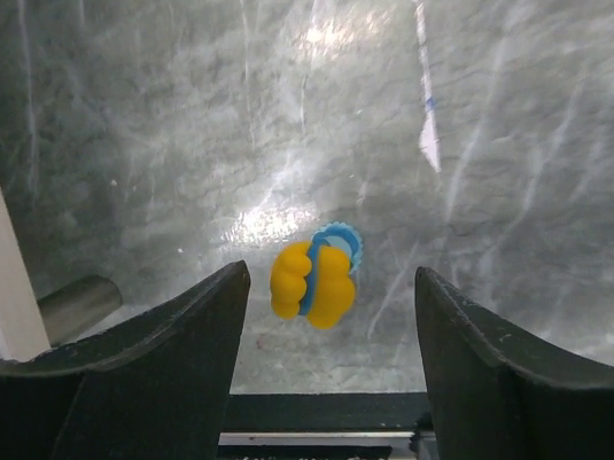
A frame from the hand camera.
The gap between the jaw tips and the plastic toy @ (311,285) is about 8 millimetres.
